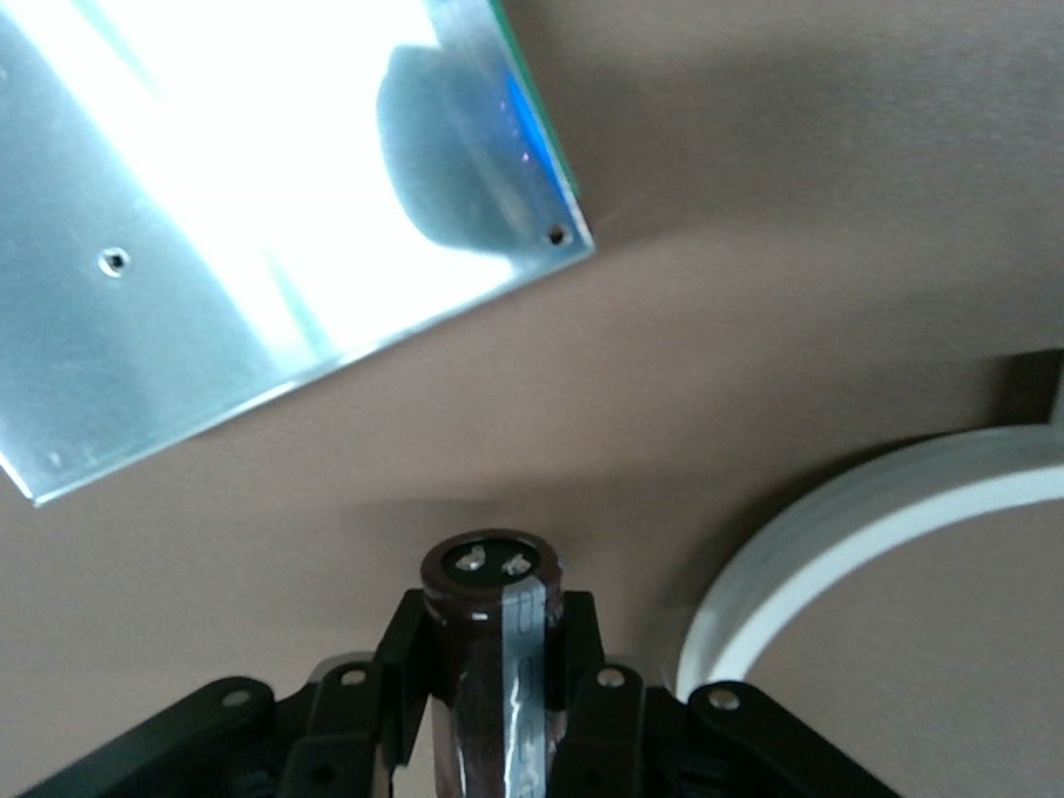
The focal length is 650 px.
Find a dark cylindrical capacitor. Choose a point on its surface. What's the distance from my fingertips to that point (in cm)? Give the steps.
Where the fingertips would meet: pixel (496, 649), depth ≈ 16.4 cm
Dark cylindrical capacitor: pixel (492, 581), depth ≈ 13.2 cm
Ahead = object depth - fingertip depth = 13.2 - 16.4 = -3.2 cm
Right of the fingertips ≈ 0.1 cm
Down from the fingertips ≈ -2.7 cm
Straight-line distance = √(ahead² + right² + down²) = √((-3.2)² + 0.1² + (-2.7)²) = 4.2 cm
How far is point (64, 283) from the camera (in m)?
0.12
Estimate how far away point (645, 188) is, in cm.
13.9
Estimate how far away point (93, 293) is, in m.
0.12
